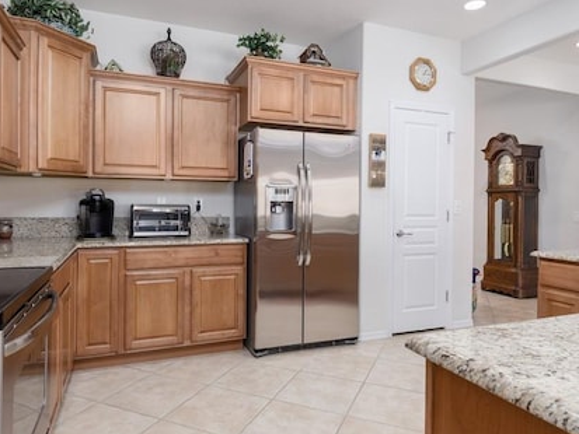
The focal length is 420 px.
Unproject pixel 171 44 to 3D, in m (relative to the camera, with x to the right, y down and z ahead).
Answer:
(-0.95, -1.40, 3.36)

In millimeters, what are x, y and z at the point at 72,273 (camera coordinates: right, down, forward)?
(-1369, 356, 2656)

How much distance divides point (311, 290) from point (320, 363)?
55 centimetres

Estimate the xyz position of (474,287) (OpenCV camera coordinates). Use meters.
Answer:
(1.98, 0.75, 4.53)

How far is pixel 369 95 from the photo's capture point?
3.58m

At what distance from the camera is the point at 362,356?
10.7 feet

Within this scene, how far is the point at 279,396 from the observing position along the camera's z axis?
101 inches

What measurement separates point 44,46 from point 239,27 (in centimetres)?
160

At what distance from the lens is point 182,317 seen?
313cm

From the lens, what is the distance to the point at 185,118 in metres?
3.35

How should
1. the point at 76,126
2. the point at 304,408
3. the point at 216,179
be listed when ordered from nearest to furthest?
the point at 304,408
the point at 76,126
the point at 216,179

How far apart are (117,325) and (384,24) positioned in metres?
3.20

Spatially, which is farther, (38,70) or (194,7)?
(194,7)

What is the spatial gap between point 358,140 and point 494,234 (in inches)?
131

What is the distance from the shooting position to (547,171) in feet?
17.9

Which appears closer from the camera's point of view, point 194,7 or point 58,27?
point 58,27

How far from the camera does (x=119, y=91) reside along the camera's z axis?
315 centimetres

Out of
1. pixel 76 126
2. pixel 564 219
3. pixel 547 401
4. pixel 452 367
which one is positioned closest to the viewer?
pixel 547 401

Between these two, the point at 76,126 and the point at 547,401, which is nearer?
the point at 547,401

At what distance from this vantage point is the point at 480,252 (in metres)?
6.52

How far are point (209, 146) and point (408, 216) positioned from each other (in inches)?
72.9

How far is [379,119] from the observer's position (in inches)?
143

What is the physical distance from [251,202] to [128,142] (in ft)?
3.43
